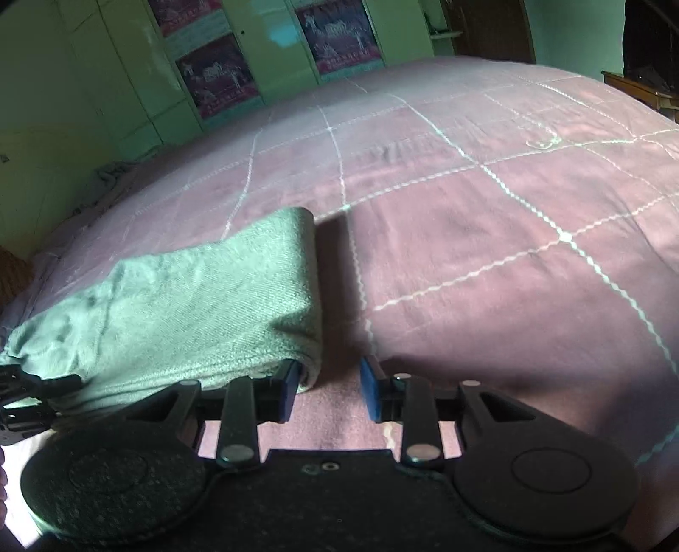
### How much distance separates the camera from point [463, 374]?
About 0.137 m.

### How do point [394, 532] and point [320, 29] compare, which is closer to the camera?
Point [394, 532] is nearer the lens.

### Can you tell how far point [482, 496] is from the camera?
It's about 0.041 m away.

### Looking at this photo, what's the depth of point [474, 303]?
About 0.165 m.

